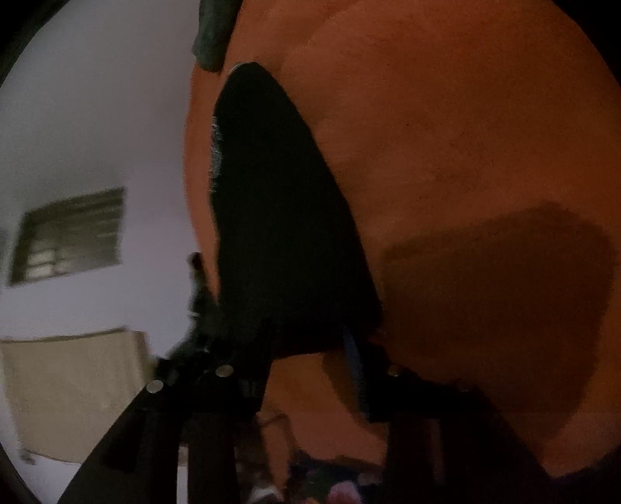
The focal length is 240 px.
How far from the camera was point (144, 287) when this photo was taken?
101.4cm

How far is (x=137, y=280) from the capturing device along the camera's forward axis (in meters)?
1.006

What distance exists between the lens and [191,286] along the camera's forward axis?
3.664 ft

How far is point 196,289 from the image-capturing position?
0.799 metres
